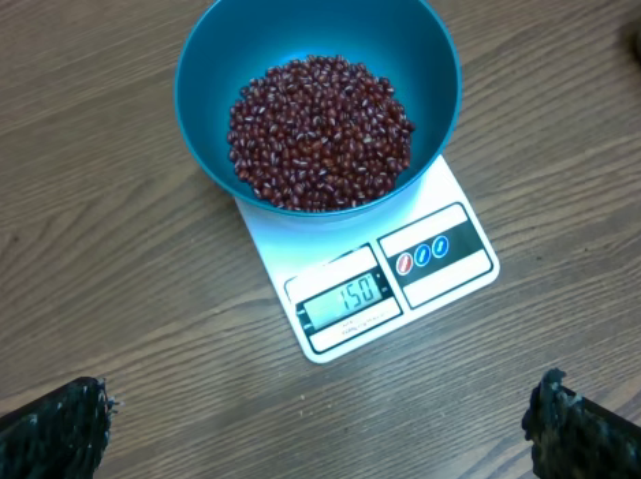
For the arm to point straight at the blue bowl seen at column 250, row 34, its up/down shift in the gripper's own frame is 6.9 centimetres up.
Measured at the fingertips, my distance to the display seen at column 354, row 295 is 21.8 centimetres.
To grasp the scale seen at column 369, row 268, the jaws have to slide right.
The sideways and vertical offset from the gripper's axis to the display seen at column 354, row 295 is 2.2 centimetres right and 9.6 centimetres down.
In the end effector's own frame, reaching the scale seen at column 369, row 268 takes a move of 3.2 centimetres right, 8.0 centimetres down and 20.5 centimetres forward.
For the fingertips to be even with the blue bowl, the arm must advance 26.6 centimetres.
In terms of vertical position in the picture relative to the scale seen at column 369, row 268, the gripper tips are further down.
